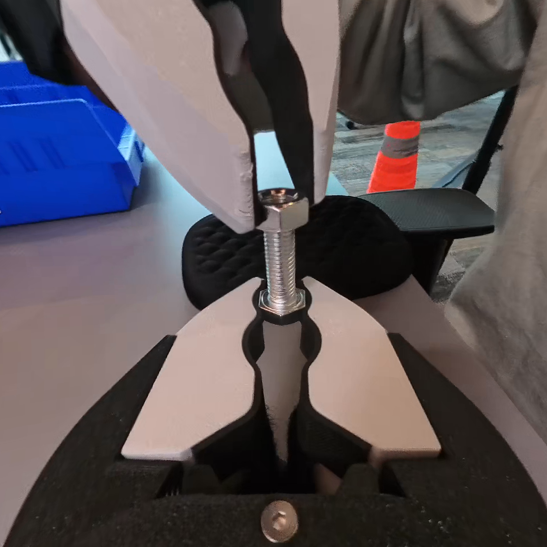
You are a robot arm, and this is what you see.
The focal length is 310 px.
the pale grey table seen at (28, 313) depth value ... 23.3 cm
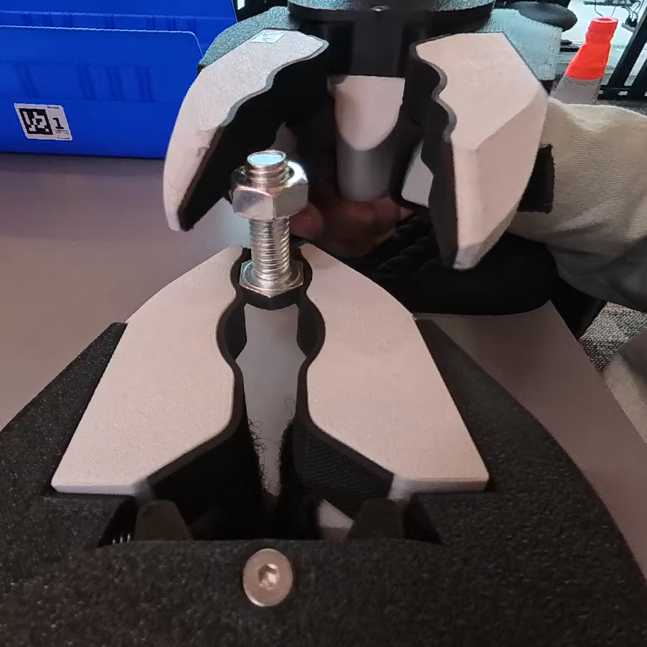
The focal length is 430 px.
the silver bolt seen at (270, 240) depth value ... 9.9 cm
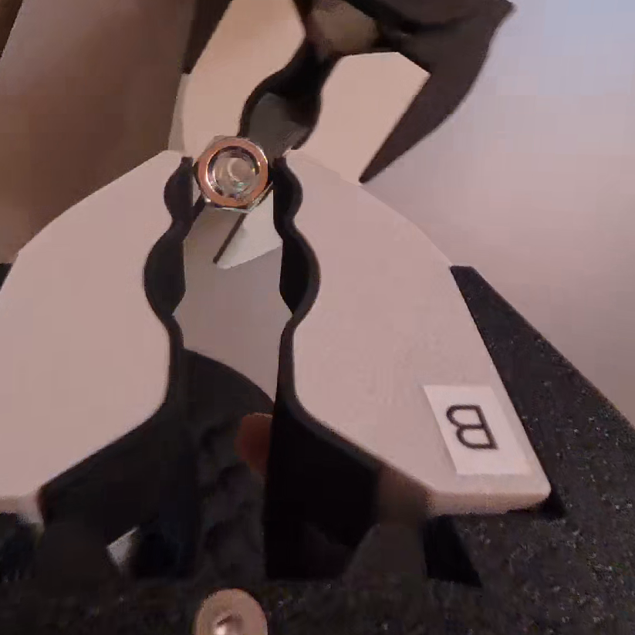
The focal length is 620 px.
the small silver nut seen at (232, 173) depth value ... 13.9 cm
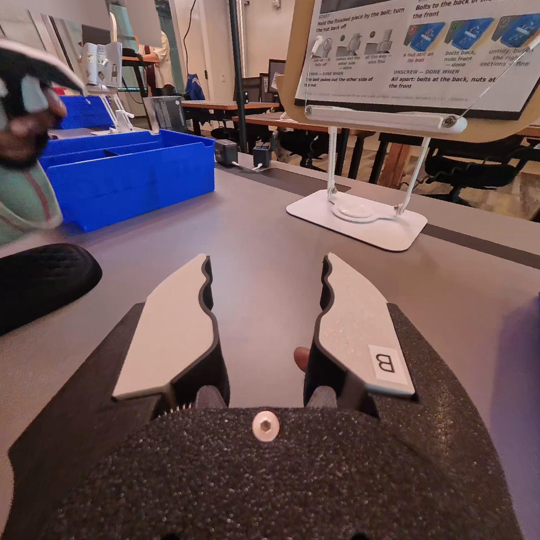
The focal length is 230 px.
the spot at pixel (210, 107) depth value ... 220.1 cm
